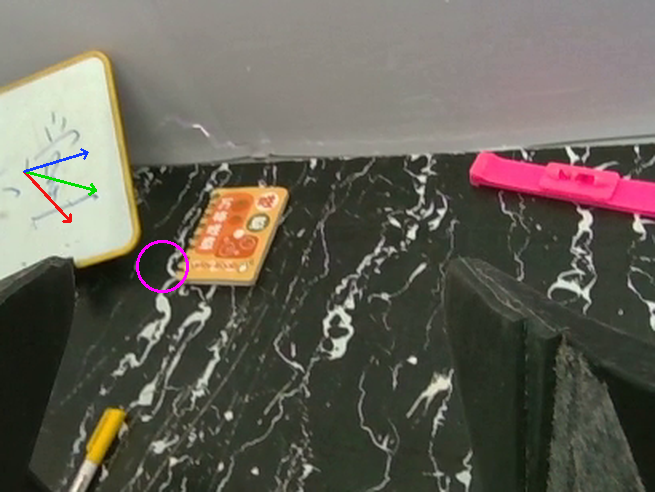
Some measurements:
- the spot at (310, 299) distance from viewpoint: 49.2 centimetres.
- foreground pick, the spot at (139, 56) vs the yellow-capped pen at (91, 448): The yellow-capped pen at (91, 448).
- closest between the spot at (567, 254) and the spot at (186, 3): The spot at (567, 254).
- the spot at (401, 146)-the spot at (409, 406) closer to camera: The spot at (409, 406).
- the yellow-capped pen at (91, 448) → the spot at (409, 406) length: 23.7 centimetres.
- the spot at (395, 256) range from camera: 48.9 centimetres.
